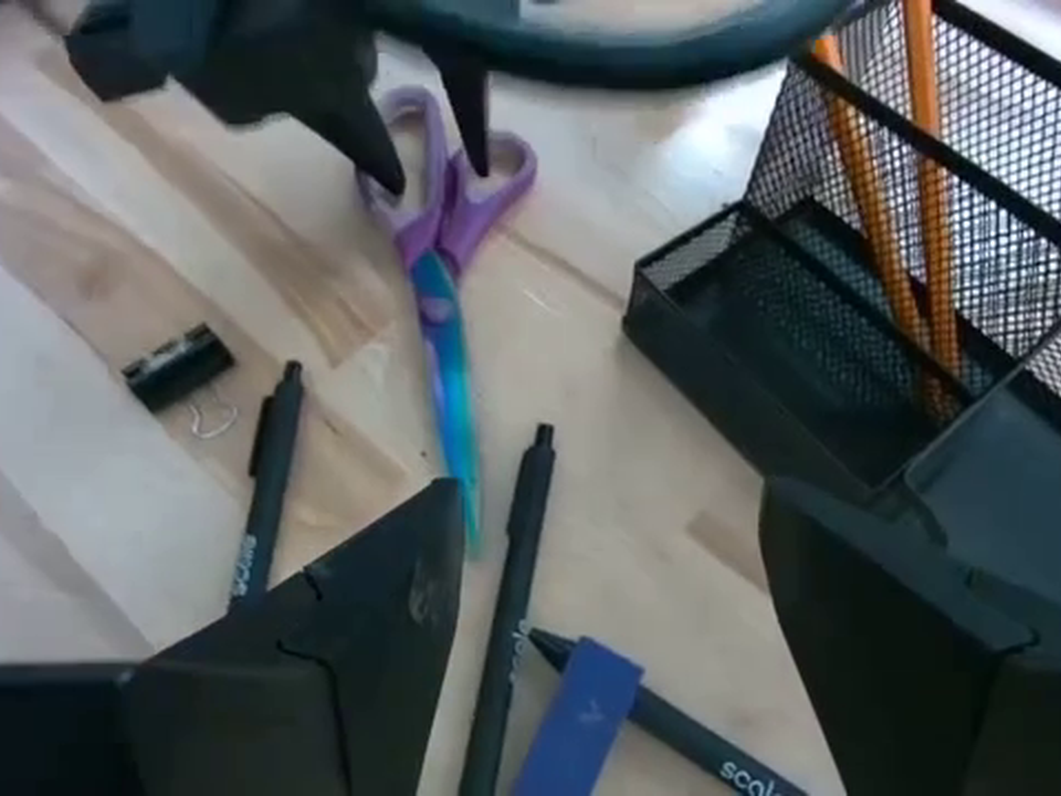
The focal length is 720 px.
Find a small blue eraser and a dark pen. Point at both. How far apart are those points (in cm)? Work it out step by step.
Small blue eraser: pixel (591, 706), depth ≈ 19.9 cm
Dark pen: pixel (668, 726), depth ≈ 19.8 cm
Offset in the image plane ≈ 2.2 cm
Depth offset = 19.9 - 19.8 = 0.1 cm
Straight-line distance = √(offset in the image plane² + depth offset²) = √(2.2² + 0.1²) = 2.2 cm
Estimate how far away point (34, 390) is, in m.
0.249
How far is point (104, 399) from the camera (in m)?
0.248
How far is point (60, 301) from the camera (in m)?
0.267
